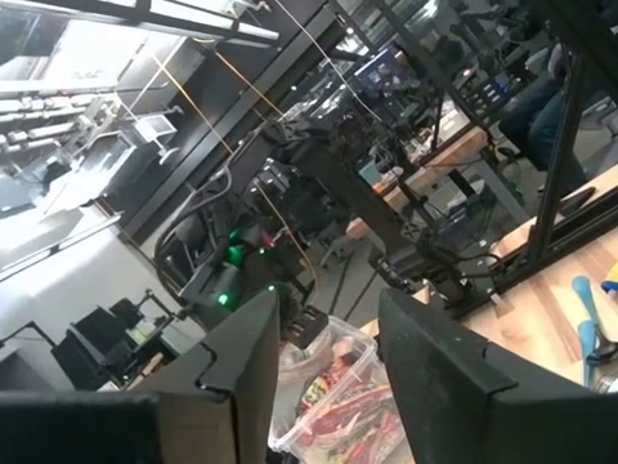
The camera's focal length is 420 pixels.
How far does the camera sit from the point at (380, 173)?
approx. 225.1 centimetres

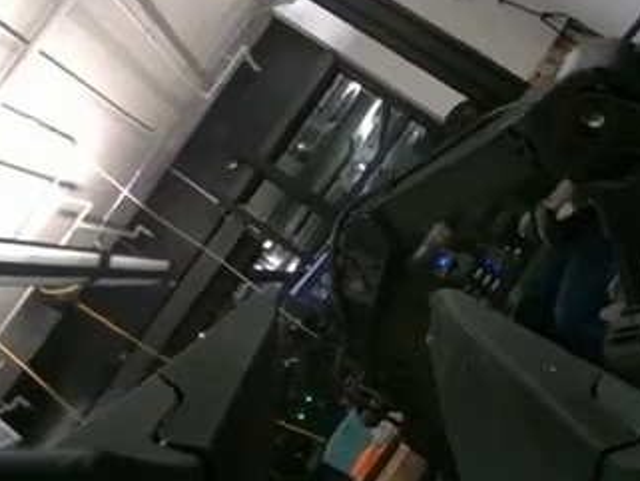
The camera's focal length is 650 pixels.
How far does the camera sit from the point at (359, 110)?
approx. 497.2 centimetres

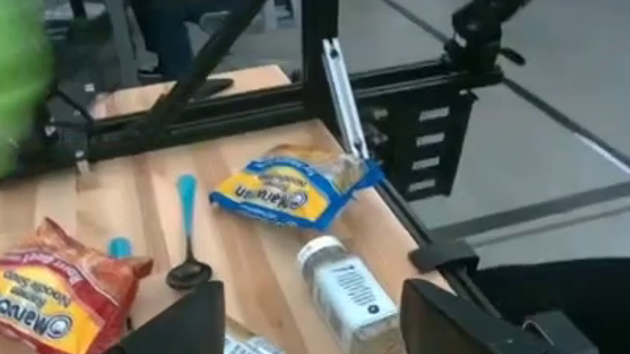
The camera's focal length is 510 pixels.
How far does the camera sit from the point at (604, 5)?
approx. 364.0 centimetres

